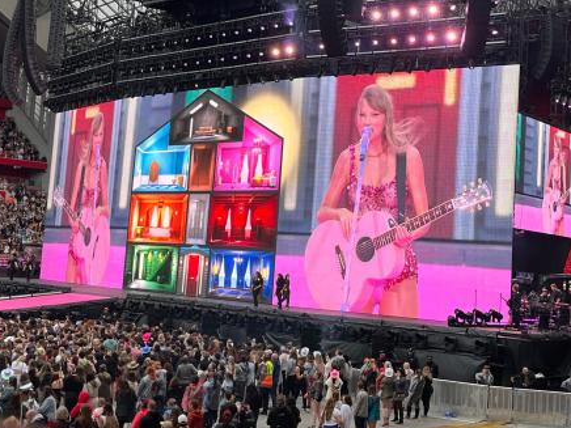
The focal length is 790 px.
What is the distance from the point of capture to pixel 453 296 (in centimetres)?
2672

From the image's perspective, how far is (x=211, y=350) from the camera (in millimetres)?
19301

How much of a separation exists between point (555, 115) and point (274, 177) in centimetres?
1134

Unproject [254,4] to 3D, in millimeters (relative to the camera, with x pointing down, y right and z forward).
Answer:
(-8918, -1305, 33830)

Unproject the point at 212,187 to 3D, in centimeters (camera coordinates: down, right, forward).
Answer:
(-115, -318, 3489)

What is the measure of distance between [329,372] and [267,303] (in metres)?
14.5

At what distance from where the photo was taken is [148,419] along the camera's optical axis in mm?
11646

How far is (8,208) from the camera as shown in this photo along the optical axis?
176ft

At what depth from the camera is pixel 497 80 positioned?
26773 millimetres

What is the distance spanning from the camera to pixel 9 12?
51.7m

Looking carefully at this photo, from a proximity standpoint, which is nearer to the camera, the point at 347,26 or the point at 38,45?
the point at 347,26

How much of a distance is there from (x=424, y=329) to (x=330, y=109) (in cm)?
1127

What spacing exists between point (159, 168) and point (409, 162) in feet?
45.4

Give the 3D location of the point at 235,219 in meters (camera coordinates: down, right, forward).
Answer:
(0.22, -2.14, 33.81)

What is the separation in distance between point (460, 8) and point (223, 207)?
525 inches

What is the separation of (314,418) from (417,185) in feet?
42.1

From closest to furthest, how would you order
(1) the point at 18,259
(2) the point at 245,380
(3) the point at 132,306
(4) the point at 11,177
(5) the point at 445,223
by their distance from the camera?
(2) the point at 245,380 < (5) the point at 445,223 < (3) the point at 132,306 < (1) the point at 18,259 < (4) the point at 11,177

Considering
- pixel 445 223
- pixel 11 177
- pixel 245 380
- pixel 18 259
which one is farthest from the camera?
pixel 11 177

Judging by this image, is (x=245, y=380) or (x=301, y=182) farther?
(x=301, y=182)

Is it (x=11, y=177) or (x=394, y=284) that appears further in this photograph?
(x=11, y=177)

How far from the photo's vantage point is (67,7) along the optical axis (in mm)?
41767

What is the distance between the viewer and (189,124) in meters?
36.3

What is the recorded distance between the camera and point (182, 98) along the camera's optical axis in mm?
36827
